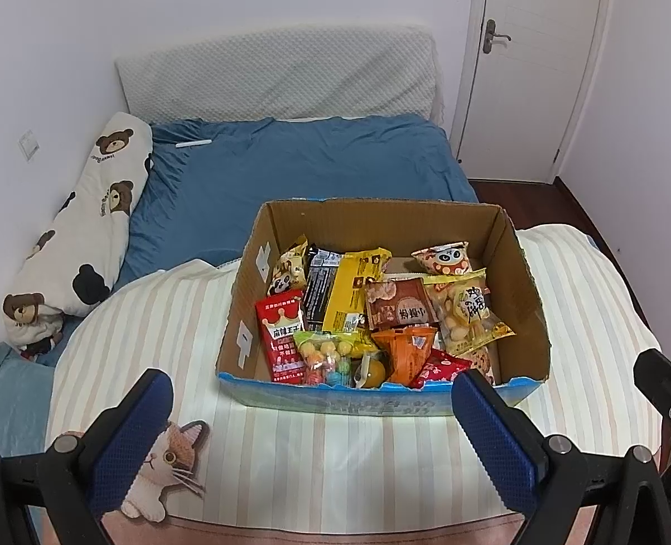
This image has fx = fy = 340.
Find the depth of the striped blanket located at (174, 333). Around 39.6 centimetres.
Quick one: the orange packet located at (403, 353) nearer the lens than the yellow packet located at (353, 291)? (Y/N) Y.
Is the bear-print pillow located at (85, 227) set back farther from the camera than the brown packet located at (400, 303)? (Y/N) Y.
Identify the one closer to the camera: the red packet located at (281, 338) or the blue sheet located at (308, 160). The red packet.
Determine whether the open cardboard box located at (524, 278) is located at a distance greater than 20 centimetres from the camera. (Y/N) Y.
In three-dimensional space, how far apart are the cat-shaped cushion located at (166, 472) and the bear-print pillow located at (85, 227)? Around 84.6 centimetres.
